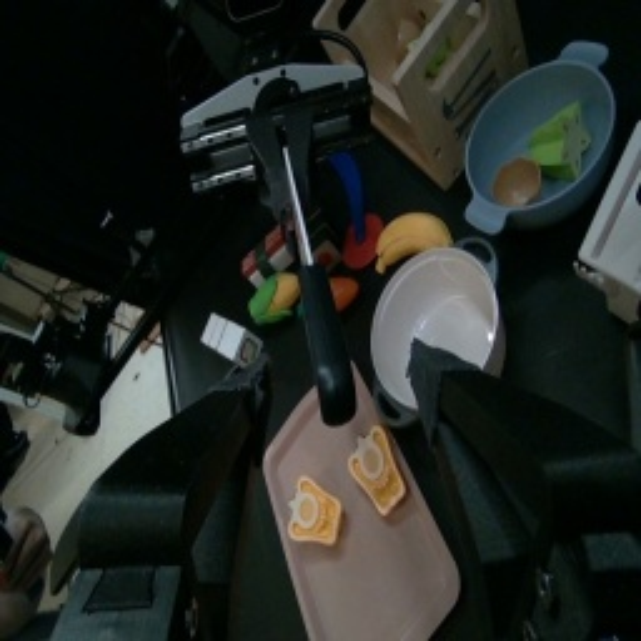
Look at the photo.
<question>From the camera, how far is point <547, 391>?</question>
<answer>Somewhere near 0.344 meters.</answer>
